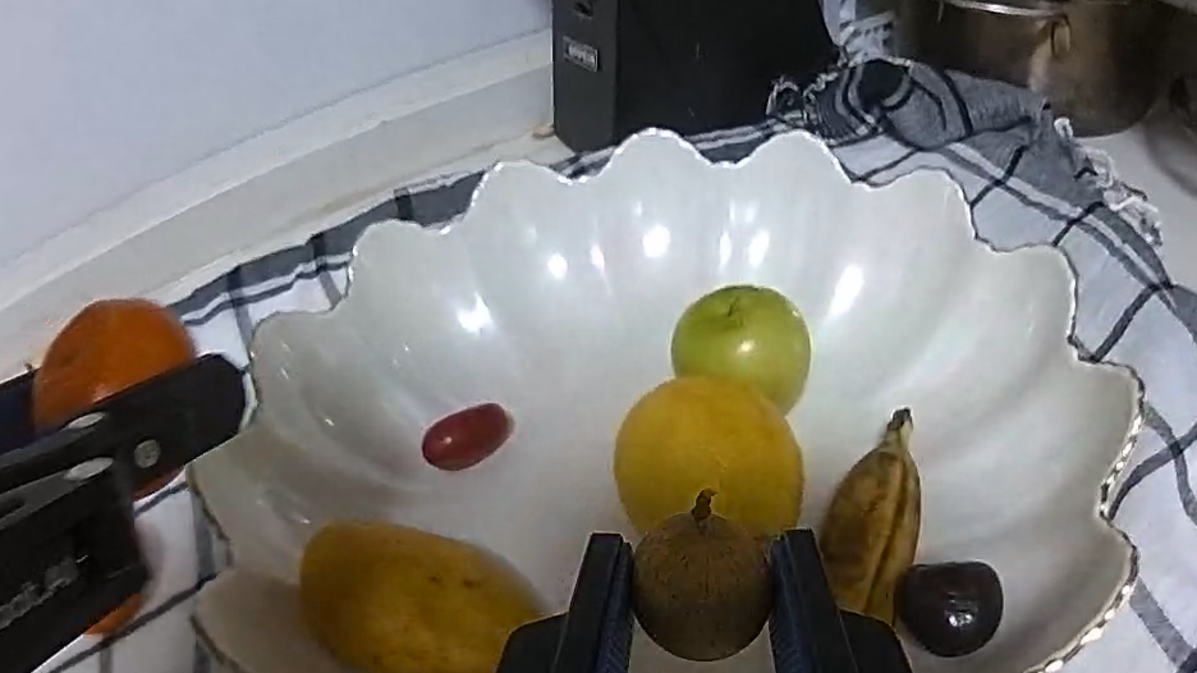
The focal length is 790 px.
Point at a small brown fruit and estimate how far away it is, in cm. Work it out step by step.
Pixel: (704, 578)
Edge pixels: (649, 636), (752, 536)
Size in the image = √((752 - 649)² + (636 - 536)²) = 144 px
True size ≈ 2.2 cm
Depth = focal length × true size / size in the image = 790 × 2.2 / 144 = 12.1 cm
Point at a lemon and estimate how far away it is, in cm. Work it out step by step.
Pixel: (697, 435)
Edge pixels: (614, 453), (801, 457)
Size in the image = √((801 - 614)² + (457 - 453)²) = 187 px
True size ≈ 5.5 cm
Depth = focal length × true size / size in the image = 790 × 5.5 / 187 = 23.2 cm
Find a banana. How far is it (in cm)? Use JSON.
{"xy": [867, 539], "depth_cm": 21.4}
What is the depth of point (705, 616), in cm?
11.1
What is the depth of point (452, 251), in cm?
31.1
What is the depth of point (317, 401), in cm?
26.1
